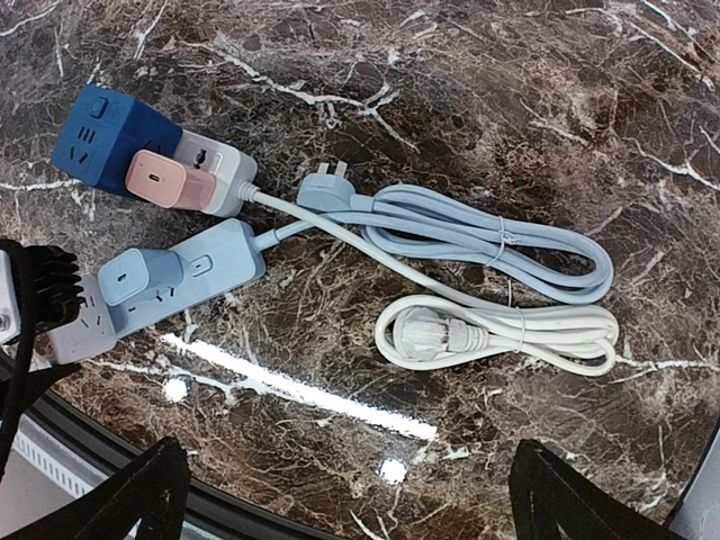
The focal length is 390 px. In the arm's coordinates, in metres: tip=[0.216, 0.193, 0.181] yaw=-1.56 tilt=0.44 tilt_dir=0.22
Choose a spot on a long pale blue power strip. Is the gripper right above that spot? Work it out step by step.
Long pale blue power strip: pixel (214, 263)
Going straight down, the gripper lands at: (375, 349)
Offset right in the image ≈ -0.107 m
Offset up in the image ≈ 0.056 m
Image right, in the arm's axes = (cos(yaw), sin(yaw)) = (cos(-1.56), sin(-1.56)) = (0.011, -1.000)
Image up, in the arm's axes = (-sin(yaw), cos(yaw)) = (1.000, 0.011)
Move = offset right × image right + offset up × image up = -0.107 × (0.011, -1.000) + 0.056 × (1.000, 0.011) = (0.055, 0.108) m
Target = tip + move = (0.216, 0.193) + (0.055, 0.108) = (0.271, 0.301) m
Distance to move = √(0.055² + 0.108²) = 0.121 m
Lined up (within 0.02 m)? 0.121 ≥ 0.02, so no
